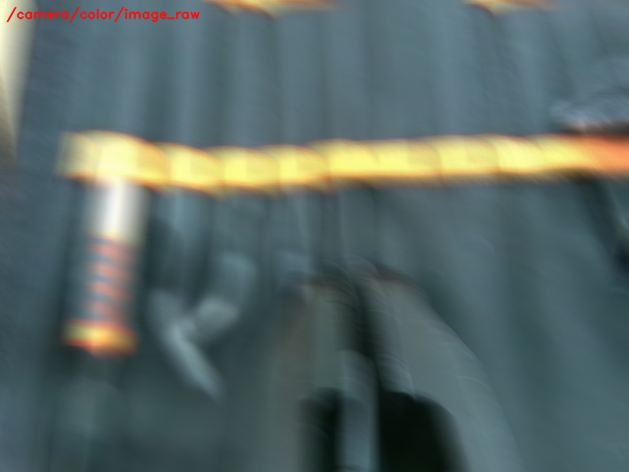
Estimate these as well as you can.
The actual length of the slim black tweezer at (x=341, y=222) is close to 3.0 cm.
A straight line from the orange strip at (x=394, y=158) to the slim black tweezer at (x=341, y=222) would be 2.4 cm long.
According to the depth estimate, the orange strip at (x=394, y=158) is 10.8 cm from the camera.
